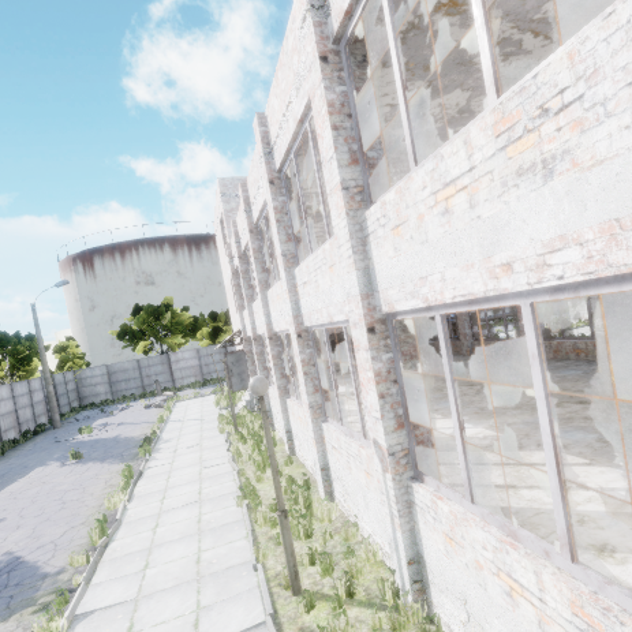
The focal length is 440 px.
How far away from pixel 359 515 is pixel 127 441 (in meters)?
17.5

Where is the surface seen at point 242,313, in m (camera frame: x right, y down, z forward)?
(-3.72, -0.10, 23.12)

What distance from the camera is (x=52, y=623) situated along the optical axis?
6.84 meters

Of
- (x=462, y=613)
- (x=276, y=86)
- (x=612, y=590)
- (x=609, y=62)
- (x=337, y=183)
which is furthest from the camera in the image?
(x=276, y=86)

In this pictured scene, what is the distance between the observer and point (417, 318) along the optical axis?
26.0m

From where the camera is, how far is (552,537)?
4783mm

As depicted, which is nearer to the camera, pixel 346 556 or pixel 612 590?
pixel 612 590

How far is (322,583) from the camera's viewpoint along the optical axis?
6.85 metres

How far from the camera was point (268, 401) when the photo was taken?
1868cm

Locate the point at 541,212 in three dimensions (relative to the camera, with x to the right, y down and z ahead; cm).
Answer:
(147, -67, 275)

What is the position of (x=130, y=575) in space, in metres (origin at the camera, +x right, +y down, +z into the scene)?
(-3.49, 4.94, 8.41)

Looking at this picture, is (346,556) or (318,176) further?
(318,176)

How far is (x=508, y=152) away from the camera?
117 inches

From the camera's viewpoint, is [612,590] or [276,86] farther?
[276,86]

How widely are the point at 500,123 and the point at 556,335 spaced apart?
32.0 m

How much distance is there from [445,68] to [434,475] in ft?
21.2

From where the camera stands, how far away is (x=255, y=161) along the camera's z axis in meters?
12.2

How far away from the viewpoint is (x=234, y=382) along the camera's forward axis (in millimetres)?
24191

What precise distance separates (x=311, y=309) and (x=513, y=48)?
5.64 metres

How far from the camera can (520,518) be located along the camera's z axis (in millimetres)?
5339

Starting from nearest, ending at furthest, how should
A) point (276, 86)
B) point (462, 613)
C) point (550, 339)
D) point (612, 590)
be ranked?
point (612, 590), point (462, 613), point (276, 86), point (550, 339)

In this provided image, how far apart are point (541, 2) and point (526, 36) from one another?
2.49ft

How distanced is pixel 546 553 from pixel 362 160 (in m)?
4.72
